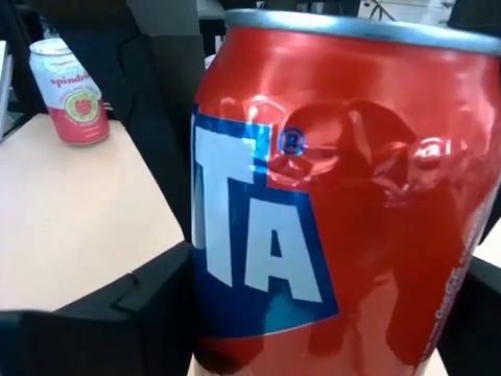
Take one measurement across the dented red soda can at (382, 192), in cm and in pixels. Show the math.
Physical size ~ 5.9 cm
Opposite edges: (191, 192), (496, 192)
Size in pixels = 496 - 191 = 305 px
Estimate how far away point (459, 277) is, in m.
0.067
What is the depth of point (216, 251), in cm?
6.7
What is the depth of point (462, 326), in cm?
7.8
